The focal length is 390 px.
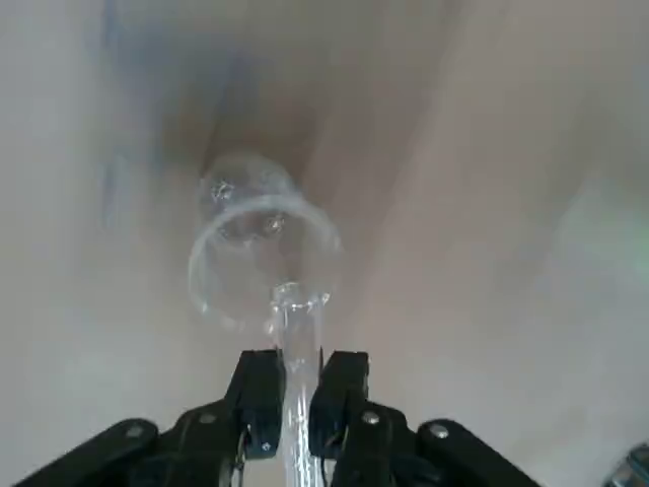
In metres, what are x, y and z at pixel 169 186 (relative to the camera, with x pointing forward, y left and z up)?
(0.258, 0.104, 0.041)

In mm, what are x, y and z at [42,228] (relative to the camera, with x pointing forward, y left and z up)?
(245, 180, 12)

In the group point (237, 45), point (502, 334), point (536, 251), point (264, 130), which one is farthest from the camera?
point (502, 334)

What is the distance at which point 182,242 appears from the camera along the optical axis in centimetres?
27.7

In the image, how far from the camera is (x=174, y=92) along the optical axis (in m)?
0.23

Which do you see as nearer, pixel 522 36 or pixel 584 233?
pixel 522 36

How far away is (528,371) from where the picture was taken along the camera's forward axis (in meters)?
0.49

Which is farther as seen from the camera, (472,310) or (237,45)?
(472,310)

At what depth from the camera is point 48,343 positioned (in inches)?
11.02

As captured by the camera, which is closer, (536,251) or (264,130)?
(264,130)

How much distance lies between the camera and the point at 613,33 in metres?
0.31

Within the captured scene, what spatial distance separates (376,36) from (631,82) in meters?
0.24

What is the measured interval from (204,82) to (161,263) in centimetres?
12.7

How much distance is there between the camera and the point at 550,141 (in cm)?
33.9

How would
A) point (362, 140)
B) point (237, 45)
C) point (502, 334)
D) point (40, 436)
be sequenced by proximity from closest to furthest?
point (237, 45) → point (362, 140) → point (40, 436) → point (502, 334)

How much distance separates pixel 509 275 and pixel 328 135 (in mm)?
246

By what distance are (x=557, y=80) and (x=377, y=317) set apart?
0.25 metres

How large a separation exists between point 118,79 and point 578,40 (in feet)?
1.09

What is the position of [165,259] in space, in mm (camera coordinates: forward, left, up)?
(279, 115, -8)

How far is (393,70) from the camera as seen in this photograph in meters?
0.27

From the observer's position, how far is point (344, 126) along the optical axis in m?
0.28

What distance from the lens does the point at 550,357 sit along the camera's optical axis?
0.49m

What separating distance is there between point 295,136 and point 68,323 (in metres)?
0.21
